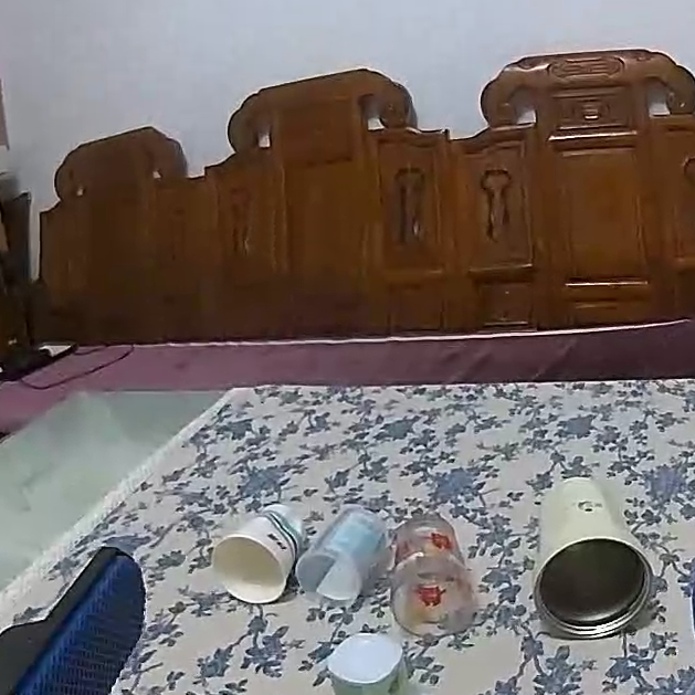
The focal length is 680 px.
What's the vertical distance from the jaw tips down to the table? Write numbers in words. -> two hundred ninety-six millimetres
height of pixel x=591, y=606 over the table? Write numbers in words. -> fifteen millimetres
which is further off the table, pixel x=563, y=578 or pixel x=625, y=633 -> pixel x=563, y=578
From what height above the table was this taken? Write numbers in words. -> three hundred seventy-four millimetres
